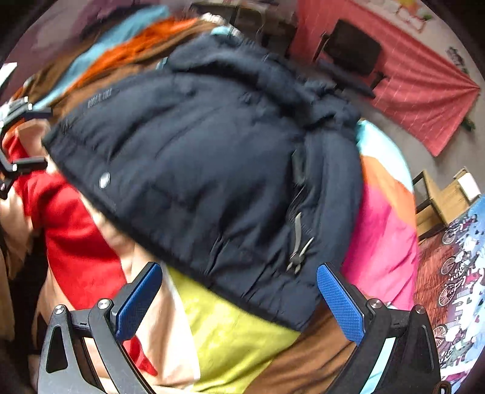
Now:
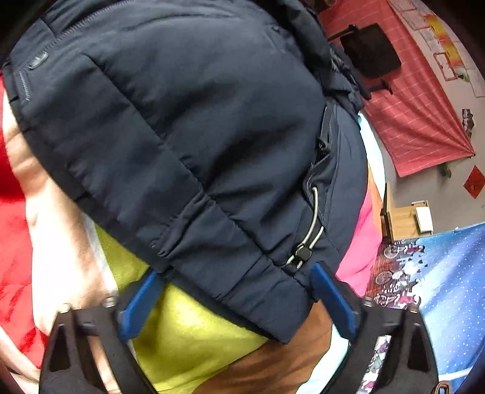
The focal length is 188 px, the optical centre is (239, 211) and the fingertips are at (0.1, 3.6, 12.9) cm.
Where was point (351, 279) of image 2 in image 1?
[387, 278]
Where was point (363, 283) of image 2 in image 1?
[402, 279]
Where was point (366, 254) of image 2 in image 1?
[398, 250]
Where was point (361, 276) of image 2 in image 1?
[399, 273]
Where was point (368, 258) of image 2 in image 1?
[401, 253]
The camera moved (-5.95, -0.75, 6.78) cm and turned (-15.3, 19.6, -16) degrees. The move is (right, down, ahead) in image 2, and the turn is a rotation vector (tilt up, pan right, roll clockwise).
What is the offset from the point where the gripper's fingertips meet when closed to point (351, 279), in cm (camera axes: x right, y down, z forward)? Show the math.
Same point in image 1: (387, 278)
Lens distortion: too large to triangulate
Estimated depth ≈ 23.6 cm
Right of the camera ≈ 17.2 cm
Down from the camera ≈ 10.6 cm
Offset = (right, down, depth) − fingertips = (17.2, 10.6, 23.6) − (0.1, 3.6, 12.9) = (17.1, 7.0, 10.7) cm
Would closing now pinch that exact spot? no
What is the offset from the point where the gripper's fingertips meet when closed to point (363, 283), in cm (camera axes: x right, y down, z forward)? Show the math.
Same point in image 1: (402, 279)
Lens distortion: too large to triangulate
Estimated depth ≈ 25.3 cm
Right of the camera ≈ 21.3 cm
Down from the camera ≈ 12.5 cm
Offset = (right, down, depth) − fingertips = (21.3, 12.5, 25.3) − (0.1, 3.6, 12.9) = (21.2, 8.9, 12.4) cm
Would closing now pinch that exact spot? no
